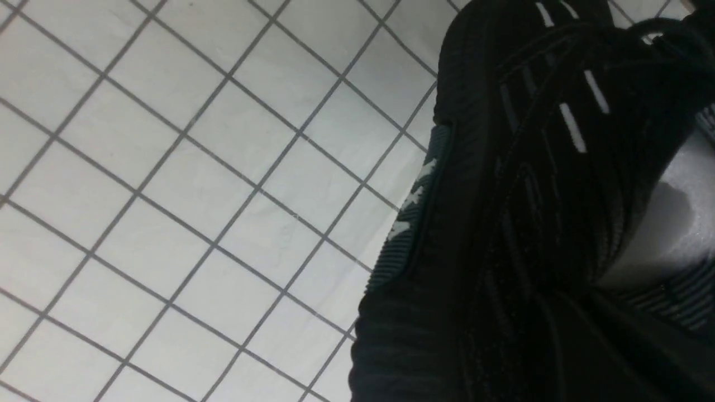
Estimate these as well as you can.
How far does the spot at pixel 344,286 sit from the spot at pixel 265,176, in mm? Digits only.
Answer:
81
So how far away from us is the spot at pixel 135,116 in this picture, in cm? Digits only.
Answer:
27.0
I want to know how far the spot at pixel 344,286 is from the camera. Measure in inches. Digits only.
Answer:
12.0
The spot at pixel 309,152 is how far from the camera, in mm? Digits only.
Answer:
293
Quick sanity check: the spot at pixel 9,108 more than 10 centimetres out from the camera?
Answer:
yes
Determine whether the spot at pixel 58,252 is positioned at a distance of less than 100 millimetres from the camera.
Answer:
no
